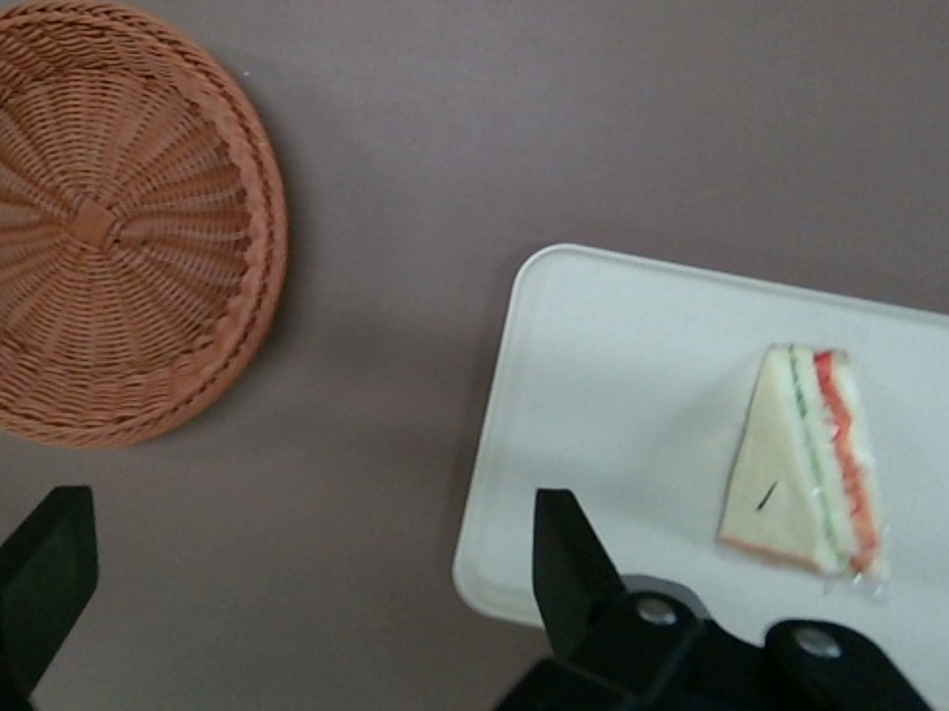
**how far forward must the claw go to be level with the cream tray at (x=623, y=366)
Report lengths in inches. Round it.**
About 13 inches, forward only.

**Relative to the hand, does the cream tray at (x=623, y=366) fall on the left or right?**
Right, that's it.

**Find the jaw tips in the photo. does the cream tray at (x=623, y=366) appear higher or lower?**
The cream tray at (x=623, y=366) is higher in the photo.

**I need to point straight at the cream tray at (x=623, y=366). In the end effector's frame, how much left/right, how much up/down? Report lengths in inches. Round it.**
Shift 7 inches right and 3 inches down.

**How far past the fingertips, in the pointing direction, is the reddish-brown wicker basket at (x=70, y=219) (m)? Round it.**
About 0.37 metres along the axis.

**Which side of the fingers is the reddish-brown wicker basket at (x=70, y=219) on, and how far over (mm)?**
It comes to 202 millimetres left.

